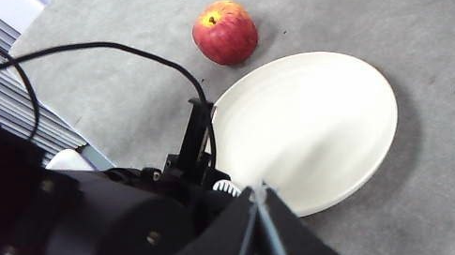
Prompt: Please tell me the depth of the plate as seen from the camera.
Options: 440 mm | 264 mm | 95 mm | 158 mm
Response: 440 mm

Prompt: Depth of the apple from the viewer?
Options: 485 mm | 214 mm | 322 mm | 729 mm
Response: 485 mm

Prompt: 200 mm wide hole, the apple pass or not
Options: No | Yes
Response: Yes

